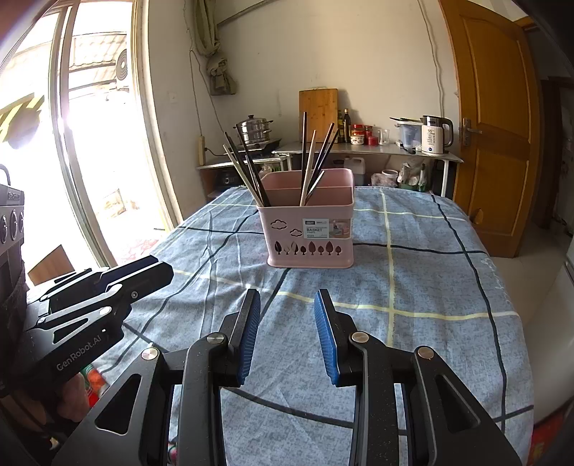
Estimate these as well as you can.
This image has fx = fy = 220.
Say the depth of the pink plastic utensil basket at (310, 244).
13.7 in.
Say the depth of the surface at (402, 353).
2.7 in.
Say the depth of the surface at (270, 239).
14.2 in.
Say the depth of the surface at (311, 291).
12.4 in.
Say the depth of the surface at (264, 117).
65.6 in.
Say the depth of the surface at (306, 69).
52.8 in.
